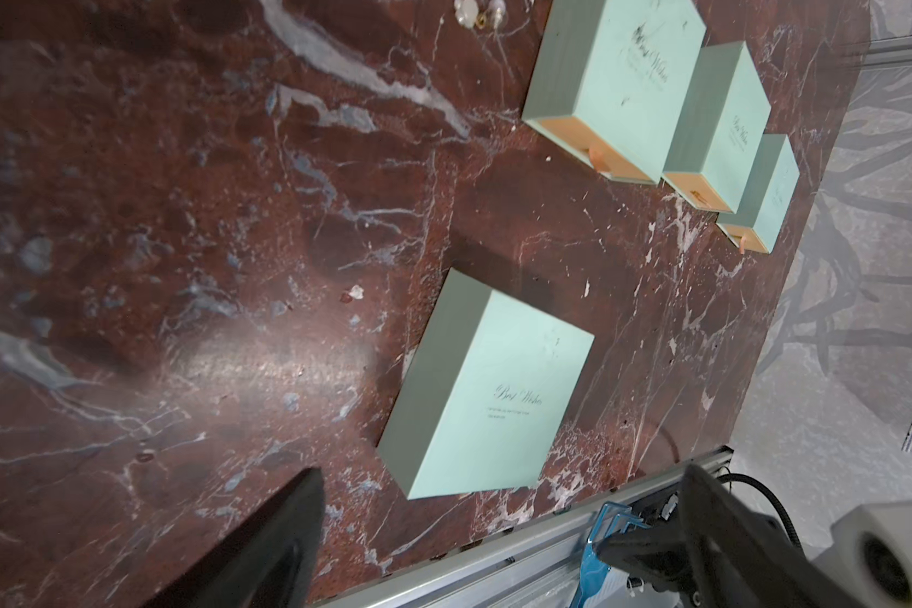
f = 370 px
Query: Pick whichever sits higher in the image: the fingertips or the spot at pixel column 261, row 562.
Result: the fingertips
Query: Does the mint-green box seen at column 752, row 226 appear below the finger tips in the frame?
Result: no
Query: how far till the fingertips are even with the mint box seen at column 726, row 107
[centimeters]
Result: approx. 22.0 centimeters
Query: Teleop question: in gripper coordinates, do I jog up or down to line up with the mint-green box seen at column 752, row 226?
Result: down
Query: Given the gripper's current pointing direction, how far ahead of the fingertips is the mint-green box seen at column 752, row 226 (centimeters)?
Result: approx. 28.4 centimeters
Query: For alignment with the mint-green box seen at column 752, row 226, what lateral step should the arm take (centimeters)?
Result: right by 24.9 centimeters
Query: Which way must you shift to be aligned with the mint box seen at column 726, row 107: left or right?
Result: right
